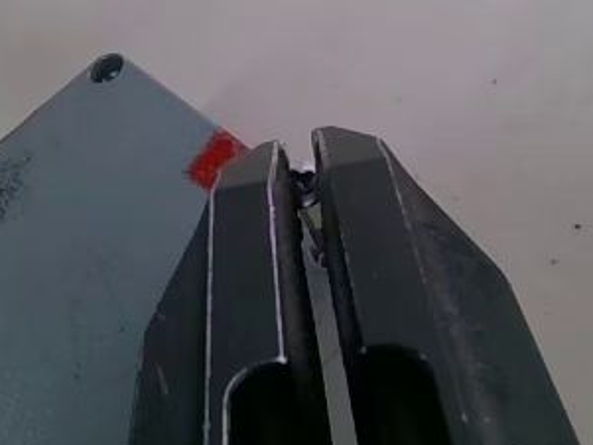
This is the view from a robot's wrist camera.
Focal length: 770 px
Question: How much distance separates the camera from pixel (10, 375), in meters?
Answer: roughly 0.115 m

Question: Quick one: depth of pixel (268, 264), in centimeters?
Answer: roughly 7.6 cm

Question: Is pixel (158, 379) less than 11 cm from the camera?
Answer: yes

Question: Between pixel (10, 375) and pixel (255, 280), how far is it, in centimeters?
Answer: roughly 5.9 cm

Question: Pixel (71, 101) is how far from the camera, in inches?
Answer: roughly 5.6 in

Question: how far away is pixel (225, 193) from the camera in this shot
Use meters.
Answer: roughly 0.103 m

